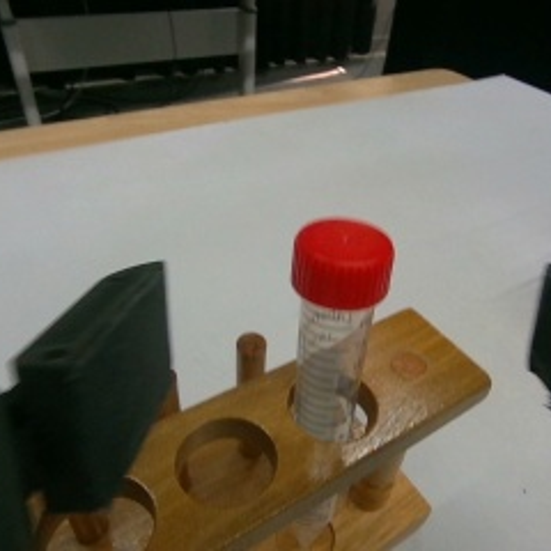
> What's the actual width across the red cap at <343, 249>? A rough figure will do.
Looks like 2 cm.
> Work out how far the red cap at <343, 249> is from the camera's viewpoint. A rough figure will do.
That's 10 cm.
